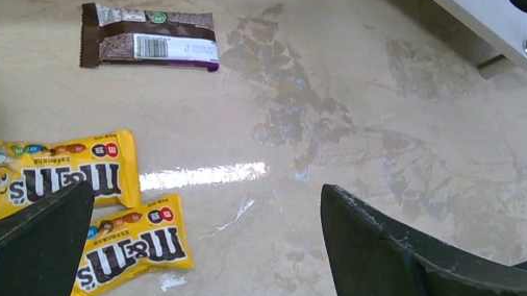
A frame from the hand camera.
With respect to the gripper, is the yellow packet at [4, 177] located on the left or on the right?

left

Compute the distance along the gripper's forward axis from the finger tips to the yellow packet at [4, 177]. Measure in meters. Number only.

0.084

